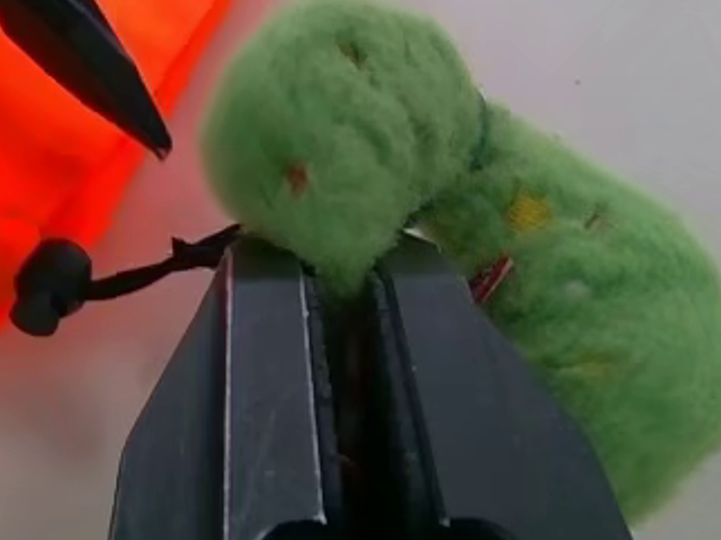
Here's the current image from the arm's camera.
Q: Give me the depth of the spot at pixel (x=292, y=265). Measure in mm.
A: It's 85 millimetres away.
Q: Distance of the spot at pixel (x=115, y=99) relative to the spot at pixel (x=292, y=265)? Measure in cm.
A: About 10 centimetres.
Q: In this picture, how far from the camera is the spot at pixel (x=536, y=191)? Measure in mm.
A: It's 104 millimetres away.
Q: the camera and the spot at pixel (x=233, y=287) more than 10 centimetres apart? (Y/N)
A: N
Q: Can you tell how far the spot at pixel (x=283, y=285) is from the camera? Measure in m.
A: Roughly 0.08 metres from the viewpoint.
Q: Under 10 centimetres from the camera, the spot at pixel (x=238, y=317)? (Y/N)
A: Y
